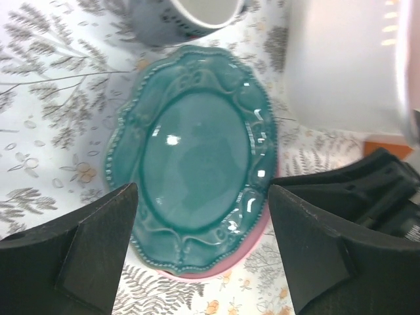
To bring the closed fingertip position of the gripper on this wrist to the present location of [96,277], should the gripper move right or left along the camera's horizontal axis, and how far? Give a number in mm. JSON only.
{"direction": "left", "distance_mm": 40}

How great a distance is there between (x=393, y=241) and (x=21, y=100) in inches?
9.13

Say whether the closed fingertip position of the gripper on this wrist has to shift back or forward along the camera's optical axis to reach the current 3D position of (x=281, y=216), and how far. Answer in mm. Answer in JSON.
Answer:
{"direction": "back", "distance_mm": 23}

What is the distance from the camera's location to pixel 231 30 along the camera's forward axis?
0.29 meters

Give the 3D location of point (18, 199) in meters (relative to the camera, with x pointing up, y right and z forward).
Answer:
(-0.030, -0.141, 0.192)

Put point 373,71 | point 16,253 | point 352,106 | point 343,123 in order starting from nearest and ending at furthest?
point 16,253, point 373,71, point 352,106, point 343,123

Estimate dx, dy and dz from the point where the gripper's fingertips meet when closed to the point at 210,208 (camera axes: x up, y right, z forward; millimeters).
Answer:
(-32, 8, 112)

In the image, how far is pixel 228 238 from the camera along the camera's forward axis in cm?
27.2

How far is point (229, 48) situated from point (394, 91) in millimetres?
168

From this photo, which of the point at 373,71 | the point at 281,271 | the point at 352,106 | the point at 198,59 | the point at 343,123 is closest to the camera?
the point at 198,59

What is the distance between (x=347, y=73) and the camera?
256mm

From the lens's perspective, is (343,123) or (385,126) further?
(343,123)

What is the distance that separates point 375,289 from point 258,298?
343 mm

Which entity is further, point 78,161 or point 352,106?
point 352,106

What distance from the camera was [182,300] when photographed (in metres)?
0.28

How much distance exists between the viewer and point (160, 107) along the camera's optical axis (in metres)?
0.20

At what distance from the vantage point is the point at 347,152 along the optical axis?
1.515 ft

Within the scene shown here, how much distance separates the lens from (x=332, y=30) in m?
0.27

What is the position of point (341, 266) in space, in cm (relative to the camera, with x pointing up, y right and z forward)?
(-3.0, 3.8, 7.0)

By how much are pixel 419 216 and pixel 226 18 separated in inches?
9.08

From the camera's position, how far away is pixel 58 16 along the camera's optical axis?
0.645 feet

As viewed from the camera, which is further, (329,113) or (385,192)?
(329,113)

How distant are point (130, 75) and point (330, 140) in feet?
1.13

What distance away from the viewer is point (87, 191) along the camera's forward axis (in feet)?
0.72

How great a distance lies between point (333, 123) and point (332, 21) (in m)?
0.11

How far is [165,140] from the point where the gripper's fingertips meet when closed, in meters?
0.08

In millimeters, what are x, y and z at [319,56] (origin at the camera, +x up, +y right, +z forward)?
(115, 128, 285)
